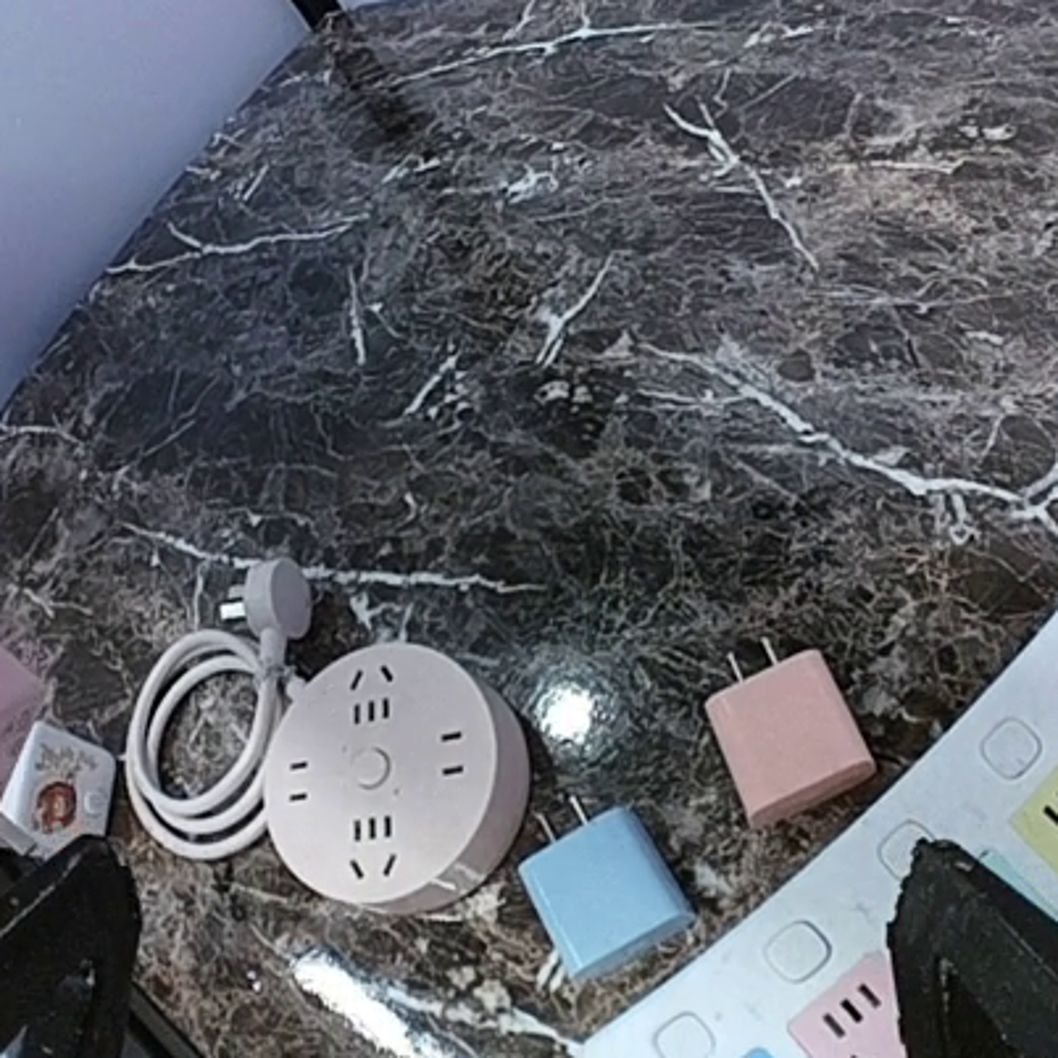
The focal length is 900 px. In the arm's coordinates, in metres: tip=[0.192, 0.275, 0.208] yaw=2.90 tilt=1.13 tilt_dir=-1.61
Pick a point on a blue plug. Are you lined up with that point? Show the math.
Blue plug: pixel (606, 898)
Going straight down, the gripper lands at: (762, 966)
Offset right in the image ≈ -0.047 m
Offset up in the image ≈ 0.027 m
Image right, in the arm's axes = (cos(yaw), sin(yaw)) = (cos(2.90), sin(2.90)) = (-0.971, 0.239)
Image up, in the arm's axes = (-sin(yaw), cos(yaw)) = (-0.239, -0.971)
Move = offset right × image right + offset up × image up = -0.047 × (-0.971, 0.239) + 0.027 × (-0.239, -0.971) = (0.039, -0.037) m
Target = tip + move = (0.192, 0.275) + (0.039, -0.037) = (0.231, 0.238) m
Distance to move = √(0.039² + (-0.037)²) = 0.054 m
Lined up (within 0.02 m)? 0.054 ≥ 0.02, so no
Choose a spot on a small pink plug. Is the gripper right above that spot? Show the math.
Small pink plug: pixel (788, 735)
Going straight down, the gripper lands at: (762, 966)
Offset right in the image ≈ 0.015 m
Offset up in the image ≈ 0.070 m
Image right, in the arm's axes = (cos(yaw), sin(yaw)) = (cos(2.90), sin(2.90)) = (-0.971, 0.239)
Image up, in the arm's axes = (-sin(yaw), cos(yaw)) = (-0.239, -0.971)
Move = offset right × image right + offset up × image up = 0.015 × (-0.971, 0.239) + 0.070 × (-0.239, -0.971) = (-0.031, -0.064) m
Target = tip + move = (0.192, 0.275) + (-0.031, -0.064) = (0.161, 0.211) m
Distance to move = √((-0.031)² + (-0.064)²) = 0.071 m
Lined up (within 0.02 m)? 0.071 ≥ 0.02, so no
